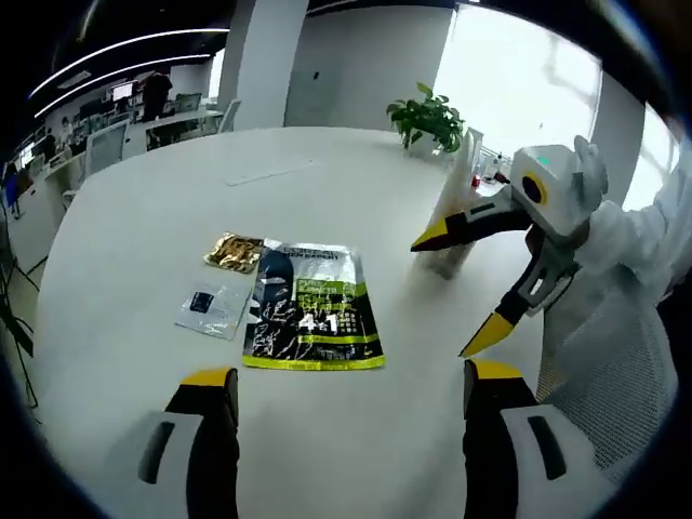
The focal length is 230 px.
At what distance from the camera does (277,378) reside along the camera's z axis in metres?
0.154

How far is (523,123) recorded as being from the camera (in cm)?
146.2

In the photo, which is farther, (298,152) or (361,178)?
(298,152)

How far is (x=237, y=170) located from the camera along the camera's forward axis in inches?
17.51

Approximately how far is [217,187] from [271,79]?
8.919ft

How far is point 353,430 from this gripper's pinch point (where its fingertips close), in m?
0.075

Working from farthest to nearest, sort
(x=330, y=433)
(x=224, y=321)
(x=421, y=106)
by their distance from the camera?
(x=421, y=106), (x=224, y=321), (x=330, y=433)

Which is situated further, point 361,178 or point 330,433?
point 361,178

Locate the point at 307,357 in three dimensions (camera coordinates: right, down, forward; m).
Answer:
(-0.035, 0.080, 0.174)

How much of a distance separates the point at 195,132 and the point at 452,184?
338.2 cm

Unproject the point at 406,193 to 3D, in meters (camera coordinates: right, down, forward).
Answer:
(0.129, -0.155, 0.508)

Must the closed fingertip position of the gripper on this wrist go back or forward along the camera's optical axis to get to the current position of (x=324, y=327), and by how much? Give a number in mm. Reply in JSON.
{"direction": "forward", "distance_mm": 75}

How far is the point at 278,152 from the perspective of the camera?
581 millimetres

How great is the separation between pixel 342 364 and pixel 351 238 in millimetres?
185

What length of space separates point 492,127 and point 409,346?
8.139 feet

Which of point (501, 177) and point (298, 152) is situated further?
point (501, 177)

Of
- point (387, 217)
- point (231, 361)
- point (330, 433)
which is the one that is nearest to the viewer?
point (330, 433)

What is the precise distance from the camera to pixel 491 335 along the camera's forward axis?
0.149 meters

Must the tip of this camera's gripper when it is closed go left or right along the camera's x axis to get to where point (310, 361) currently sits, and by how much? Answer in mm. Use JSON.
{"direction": "left", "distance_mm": 30}

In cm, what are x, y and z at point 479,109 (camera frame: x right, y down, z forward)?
(131.8, -153.1, 169.5)

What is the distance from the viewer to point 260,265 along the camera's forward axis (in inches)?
9.42

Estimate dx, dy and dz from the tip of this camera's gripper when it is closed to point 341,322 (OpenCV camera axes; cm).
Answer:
(-0.6, 0.8, 8.2)

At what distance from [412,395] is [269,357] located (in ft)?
0.400

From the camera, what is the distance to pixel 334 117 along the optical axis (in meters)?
2.655

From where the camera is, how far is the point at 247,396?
0.136 meters

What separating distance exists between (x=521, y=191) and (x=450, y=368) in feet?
0.570

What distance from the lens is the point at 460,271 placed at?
310mm
